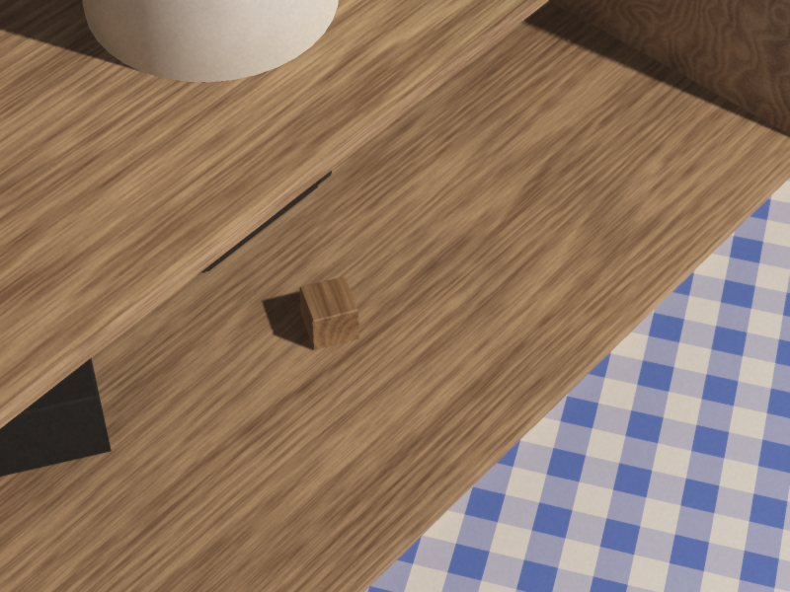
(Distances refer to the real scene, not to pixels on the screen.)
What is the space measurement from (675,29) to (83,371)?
0.296 m

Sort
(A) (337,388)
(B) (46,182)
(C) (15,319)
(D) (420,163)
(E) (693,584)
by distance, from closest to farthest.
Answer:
(C) (15,319) < (B) (46,182) < (E) (693,584) < (A) (337,388) < (D) (420,163)

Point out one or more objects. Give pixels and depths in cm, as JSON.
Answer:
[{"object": "block", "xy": [329, 313], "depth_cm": 60.2}]

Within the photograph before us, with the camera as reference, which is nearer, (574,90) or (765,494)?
(765,494)

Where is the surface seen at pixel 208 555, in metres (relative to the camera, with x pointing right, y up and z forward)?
(-0.063, -0.088, 0.557)

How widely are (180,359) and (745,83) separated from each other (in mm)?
264

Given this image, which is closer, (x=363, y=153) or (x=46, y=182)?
(x=46, y=182)

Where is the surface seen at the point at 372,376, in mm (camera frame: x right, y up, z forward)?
(-8, -30, 606)

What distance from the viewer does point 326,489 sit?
0.574 metres

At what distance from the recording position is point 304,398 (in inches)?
23.60

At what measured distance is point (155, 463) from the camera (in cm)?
58.1

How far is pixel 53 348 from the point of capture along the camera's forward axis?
1.140 feet

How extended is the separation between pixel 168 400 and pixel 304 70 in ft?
0.738

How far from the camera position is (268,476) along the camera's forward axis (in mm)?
578

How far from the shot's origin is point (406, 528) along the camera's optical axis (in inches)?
22.21

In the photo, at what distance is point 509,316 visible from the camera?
2.049ft

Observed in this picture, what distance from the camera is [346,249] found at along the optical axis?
0.646m

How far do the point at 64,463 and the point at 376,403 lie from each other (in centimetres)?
11.3
